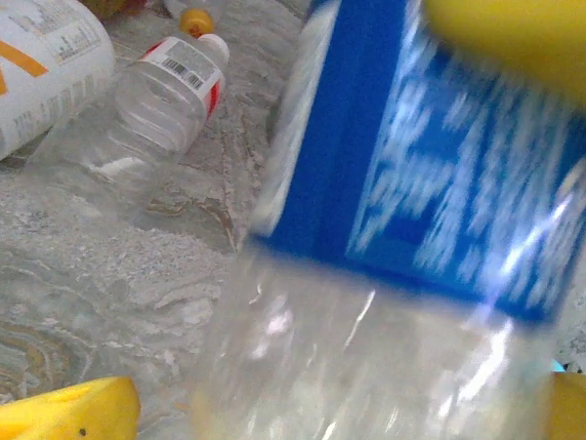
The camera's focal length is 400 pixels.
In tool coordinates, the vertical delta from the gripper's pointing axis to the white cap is 8.3 centimetres up.
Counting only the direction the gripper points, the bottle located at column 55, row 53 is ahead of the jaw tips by 17.5 centimetres.
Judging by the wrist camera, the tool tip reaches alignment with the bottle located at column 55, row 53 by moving up.
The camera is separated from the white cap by 35.7 centimetres.
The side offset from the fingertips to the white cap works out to 10.8 centimetres left.
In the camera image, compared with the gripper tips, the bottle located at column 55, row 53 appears higher.
